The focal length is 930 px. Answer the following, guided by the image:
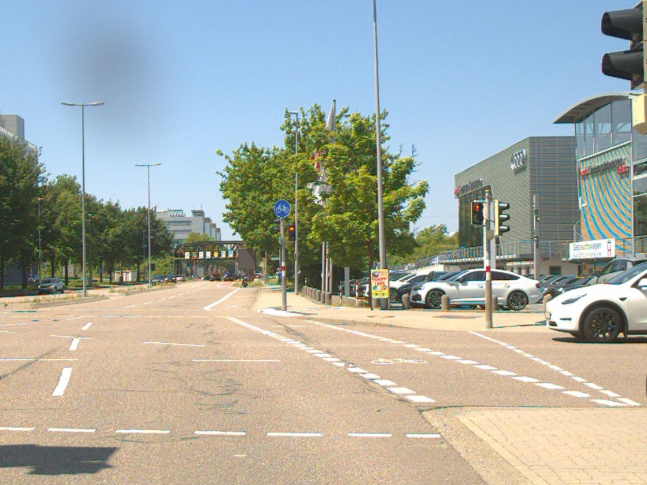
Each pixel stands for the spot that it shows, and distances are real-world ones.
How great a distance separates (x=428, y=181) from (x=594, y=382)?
21.1m

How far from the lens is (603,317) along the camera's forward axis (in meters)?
18.3

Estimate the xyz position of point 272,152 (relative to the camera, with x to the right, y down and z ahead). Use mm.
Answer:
(-3592, -6018, 65216)

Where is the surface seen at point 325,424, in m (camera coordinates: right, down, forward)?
(0.01, 1.65, 8.86)

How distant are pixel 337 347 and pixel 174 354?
3108 millimetres

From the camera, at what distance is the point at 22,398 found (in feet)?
34.0

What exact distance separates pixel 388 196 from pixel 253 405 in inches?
949

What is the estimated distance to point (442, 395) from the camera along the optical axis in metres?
11.0

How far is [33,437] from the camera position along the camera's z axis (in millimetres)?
8075

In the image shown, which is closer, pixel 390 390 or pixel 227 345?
pixel 390 390

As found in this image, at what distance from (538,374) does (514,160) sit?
68.8 meters

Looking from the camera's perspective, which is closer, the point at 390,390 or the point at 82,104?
the point at 390,390

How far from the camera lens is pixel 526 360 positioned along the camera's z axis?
48.5 ft

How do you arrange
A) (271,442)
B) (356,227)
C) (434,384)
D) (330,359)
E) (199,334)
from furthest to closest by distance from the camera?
(356,227), (199,334), (330,359), (434,384), (271,442)

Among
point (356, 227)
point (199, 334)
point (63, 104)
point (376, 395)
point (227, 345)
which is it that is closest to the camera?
point (376, 395)

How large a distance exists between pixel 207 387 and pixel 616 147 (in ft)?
166

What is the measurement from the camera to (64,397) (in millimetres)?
10472

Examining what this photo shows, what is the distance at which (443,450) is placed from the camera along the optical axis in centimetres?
777

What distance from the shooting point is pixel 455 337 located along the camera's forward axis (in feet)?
64.2

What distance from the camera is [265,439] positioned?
8.10 metres

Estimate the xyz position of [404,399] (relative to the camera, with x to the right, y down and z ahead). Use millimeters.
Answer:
(905, 1674, 10479)

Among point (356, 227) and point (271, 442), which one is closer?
point (271, 442)

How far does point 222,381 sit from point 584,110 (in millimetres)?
55602
